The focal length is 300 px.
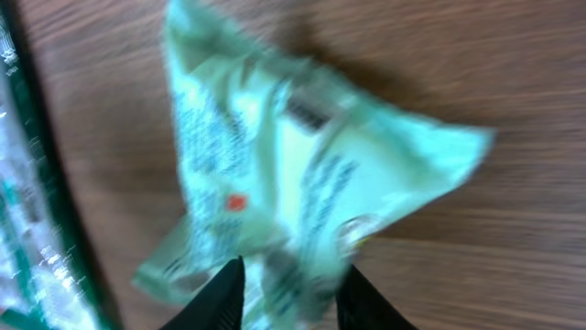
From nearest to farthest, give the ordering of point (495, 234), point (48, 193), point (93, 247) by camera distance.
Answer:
point (495, 234)
point (48, 193)
point (93, 247)

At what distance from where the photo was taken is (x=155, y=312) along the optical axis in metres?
0.187

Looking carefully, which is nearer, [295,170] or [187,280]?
[295,170]

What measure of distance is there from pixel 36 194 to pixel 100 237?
0.042m

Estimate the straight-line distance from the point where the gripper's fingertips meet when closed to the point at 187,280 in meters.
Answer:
0.041

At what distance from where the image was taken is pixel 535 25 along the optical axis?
0.070 metres

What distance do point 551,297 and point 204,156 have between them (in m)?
0.111

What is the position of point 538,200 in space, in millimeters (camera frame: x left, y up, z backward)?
(-69, -10, -82)

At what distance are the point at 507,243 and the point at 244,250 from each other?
7.9cm

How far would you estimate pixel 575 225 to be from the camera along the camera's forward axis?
0.080 m

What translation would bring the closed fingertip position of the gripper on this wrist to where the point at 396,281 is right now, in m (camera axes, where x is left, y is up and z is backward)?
(-0.039, -0.008, -0.014)

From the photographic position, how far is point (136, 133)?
0.450ft

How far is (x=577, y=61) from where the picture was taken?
69 mm

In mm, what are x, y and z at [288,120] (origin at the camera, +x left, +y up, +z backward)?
(0, 10, -70)

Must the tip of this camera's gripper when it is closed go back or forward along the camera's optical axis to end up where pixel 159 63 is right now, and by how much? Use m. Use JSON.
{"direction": "forward", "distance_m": 0.024}

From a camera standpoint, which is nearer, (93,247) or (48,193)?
(48,193)

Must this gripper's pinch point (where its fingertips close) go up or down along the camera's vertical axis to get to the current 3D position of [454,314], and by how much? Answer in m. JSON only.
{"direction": "down", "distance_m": 0.018}

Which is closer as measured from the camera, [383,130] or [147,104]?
[383,130]

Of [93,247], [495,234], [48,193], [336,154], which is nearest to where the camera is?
[336,154]

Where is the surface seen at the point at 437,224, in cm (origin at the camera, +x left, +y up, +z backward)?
(-4.7, -1.9, -9.5)

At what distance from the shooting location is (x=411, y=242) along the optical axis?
10.1 cm

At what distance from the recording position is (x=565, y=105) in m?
0.073

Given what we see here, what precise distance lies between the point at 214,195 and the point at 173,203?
0.067 metres

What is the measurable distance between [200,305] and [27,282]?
0.243 meters

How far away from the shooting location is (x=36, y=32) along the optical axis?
142 mm

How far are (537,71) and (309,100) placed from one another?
2.26 inches

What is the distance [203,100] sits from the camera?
7.9 cm
